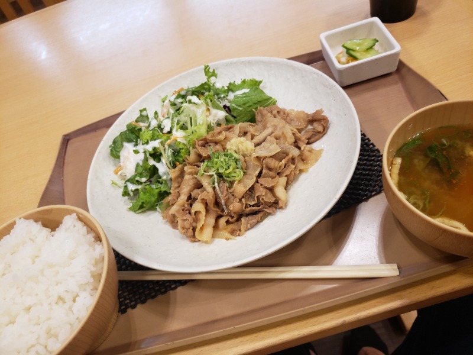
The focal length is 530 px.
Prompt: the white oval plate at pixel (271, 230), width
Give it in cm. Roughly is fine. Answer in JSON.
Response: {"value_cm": 23}

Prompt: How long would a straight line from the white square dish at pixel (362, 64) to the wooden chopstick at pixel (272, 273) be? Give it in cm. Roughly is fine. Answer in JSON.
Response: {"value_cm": 22}

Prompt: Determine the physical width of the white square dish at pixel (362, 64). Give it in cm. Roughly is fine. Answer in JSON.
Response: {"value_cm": 8}

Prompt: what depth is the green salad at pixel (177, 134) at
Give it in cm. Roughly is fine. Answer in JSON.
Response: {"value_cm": 49}

